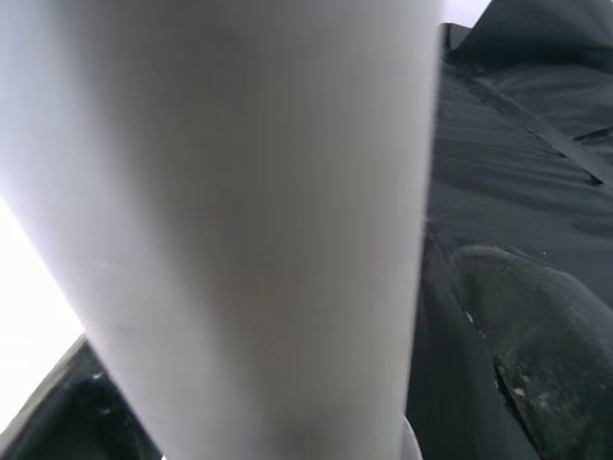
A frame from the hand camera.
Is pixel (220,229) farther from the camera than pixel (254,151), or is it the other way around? pixel (220,229)
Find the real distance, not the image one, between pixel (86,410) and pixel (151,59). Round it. 0.06 m
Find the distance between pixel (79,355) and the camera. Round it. 0.07 m
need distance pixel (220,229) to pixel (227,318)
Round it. 0.02 m
